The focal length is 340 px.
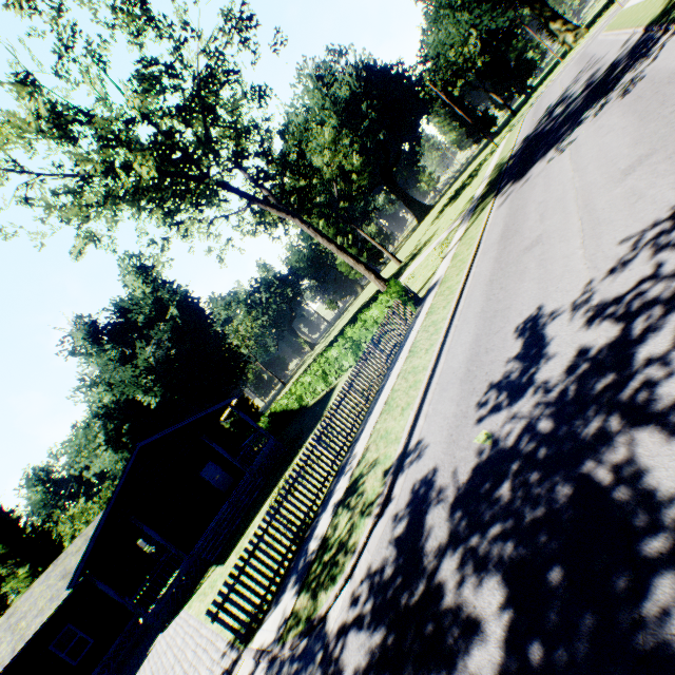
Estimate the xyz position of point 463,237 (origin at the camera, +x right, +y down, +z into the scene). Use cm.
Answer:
(732, -579, 1961)

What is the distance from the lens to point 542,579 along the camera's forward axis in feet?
11.3

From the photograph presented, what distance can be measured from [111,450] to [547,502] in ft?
124

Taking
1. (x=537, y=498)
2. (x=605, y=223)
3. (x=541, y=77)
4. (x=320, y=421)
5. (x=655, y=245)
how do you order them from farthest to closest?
(x=541, y=77) > (x=320, y=421) > (x=605, y=223) > (x=655, y=245) > (x=537, y=498)

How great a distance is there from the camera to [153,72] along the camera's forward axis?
14.6 m

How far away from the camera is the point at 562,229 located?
902 cm

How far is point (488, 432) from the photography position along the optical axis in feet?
19.0

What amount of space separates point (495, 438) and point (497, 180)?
23.9m

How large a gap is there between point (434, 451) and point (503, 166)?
27362 mm

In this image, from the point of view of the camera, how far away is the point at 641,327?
4.59 metres

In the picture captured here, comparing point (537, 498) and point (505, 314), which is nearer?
point (537, 498)

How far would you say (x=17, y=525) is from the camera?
4388cm

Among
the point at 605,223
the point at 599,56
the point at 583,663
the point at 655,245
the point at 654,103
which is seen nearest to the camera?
the point at 583,663

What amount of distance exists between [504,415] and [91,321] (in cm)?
4045

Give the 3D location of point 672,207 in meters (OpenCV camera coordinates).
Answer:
(5.76, -2.24, 5.80)

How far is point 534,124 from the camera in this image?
28922 mm

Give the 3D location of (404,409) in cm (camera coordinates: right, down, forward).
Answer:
(184, 199, 930)

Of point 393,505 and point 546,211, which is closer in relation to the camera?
point 393,505

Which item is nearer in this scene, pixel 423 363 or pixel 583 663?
pixel 583 663

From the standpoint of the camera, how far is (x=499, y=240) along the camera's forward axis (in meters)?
13.4

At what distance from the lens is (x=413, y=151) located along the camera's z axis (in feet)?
237

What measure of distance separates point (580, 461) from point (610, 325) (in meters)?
2.35

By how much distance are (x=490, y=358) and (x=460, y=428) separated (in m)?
1.89
